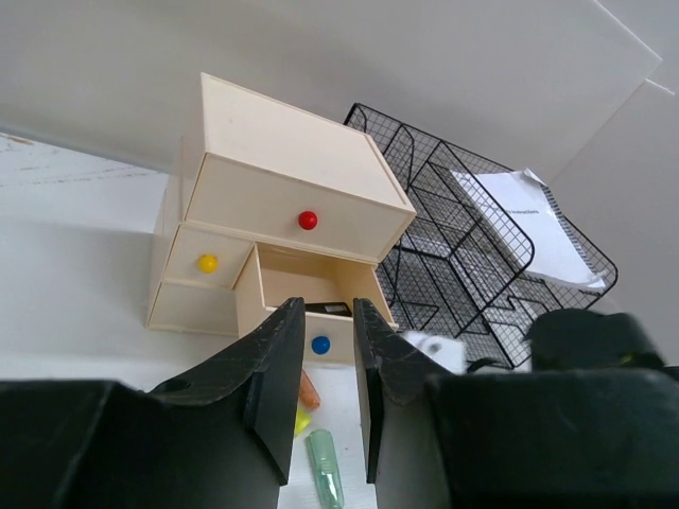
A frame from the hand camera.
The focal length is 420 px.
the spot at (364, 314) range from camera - 4.8 in.
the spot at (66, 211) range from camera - 21.1 in.
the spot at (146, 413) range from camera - 1.6 in.
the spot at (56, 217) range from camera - 20.4 in.
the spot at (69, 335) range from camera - 16.6 in.
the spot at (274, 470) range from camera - 3.7 in.
